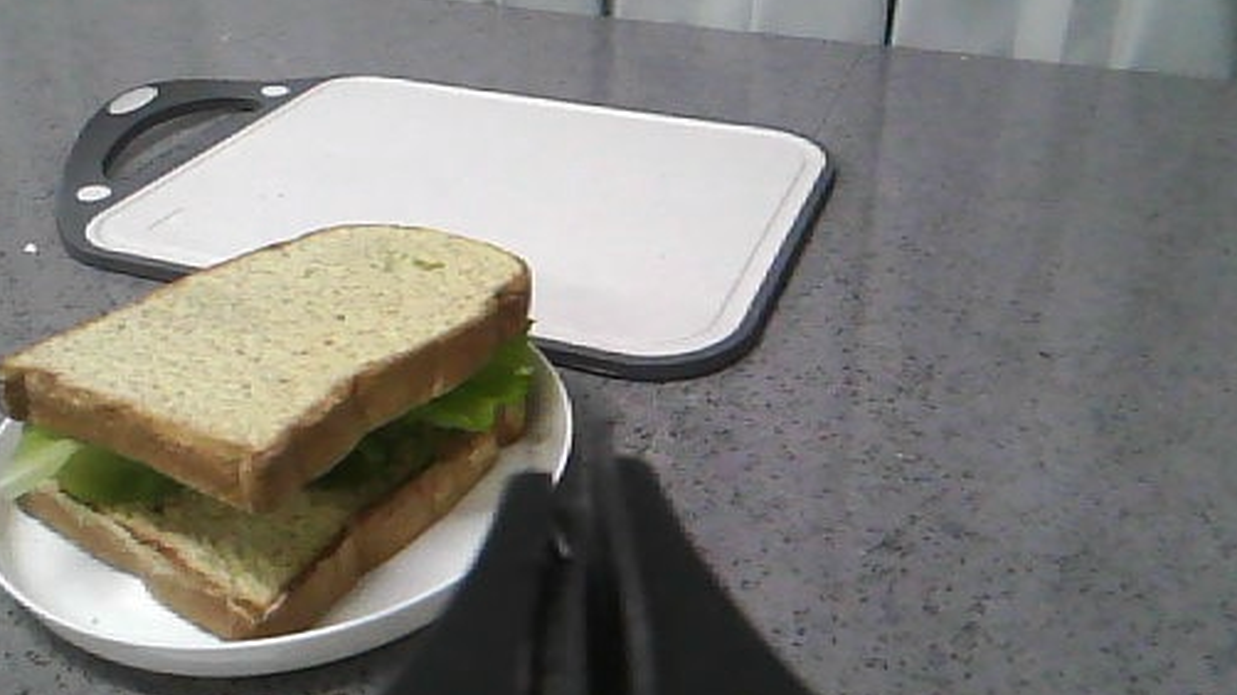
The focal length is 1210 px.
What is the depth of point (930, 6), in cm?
77.7
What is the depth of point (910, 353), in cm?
46.6
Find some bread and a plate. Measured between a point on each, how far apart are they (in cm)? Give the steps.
Bread: at (247, 373), depth: about 33.6 cm
Plate: at (99, 607), depth: about 34.7 cm
Gap in the image plane: about 8.1 cm
Depth gap = 34.7 - 33.6 = 1.1 cm
Total distance = sqrt(gap in the image plane^2 + depth gap^2) = sqrt(8.1^2 + 1.1^2) = 8.2 cm
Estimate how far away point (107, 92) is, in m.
0.73
